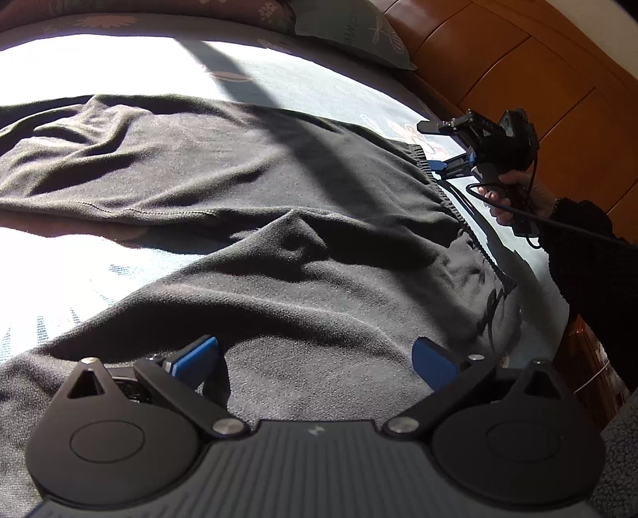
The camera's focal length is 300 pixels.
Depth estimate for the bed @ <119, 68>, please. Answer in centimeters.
24.9 centimeters
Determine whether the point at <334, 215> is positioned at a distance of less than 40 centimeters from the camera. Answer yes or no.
Yes
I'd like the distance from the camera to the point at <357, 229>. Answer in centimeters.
23.4 centimeters
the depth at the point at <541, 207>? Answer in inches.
12.6 inches
